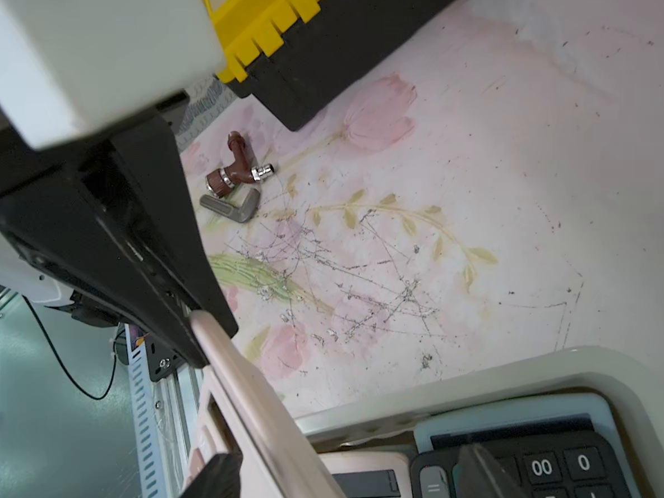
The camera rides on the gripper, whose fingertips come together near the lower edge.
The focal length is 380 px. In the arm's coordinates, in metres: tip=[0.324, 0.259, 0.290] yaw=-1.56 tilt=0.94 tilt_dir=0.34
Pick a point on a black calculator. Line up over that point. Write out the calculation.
Black calculator: pixel (564, 465)
Spot straight below the gripper: (477, 443)
Offset right in the image ≈ 0.058 m
Offset up in the image ≈ -0.007 m
Image right, in the arm's axes = (cos(yaw), sin(yaw)) = (cos(-1.56), sin(-1.56)) = (0.011, -1.000)
Image up, in the arm's axes = (-sin(yaw), cos(yaw)) = (1.000, 0.011)
Move = offset right * image right + offset up * image up = 0.058 * (0.011, -1.000) + (-0.007) * (1.000, 0.011) = (-0.006, -0.058) m
New position = tip + move = (0.324, 0.259) + (-0.006, -0.058) = (0.318, 0.201) m
Distance to move = sqrt((-0.006)^2 + (-0.058)^2) = 0.058 m
Lined up before the move (within 0.02 m)? 0.058 >= 0.02, so no
